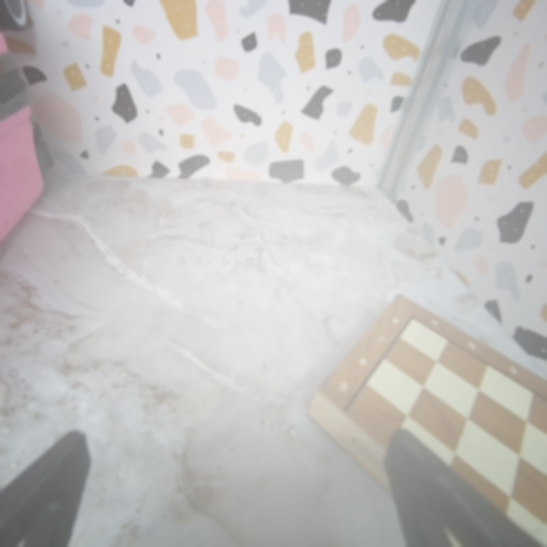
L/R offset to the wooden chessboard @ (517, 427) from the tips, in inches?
6.2 right
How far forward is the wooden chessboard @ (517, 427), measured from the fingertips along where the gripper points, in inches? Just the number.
2.3
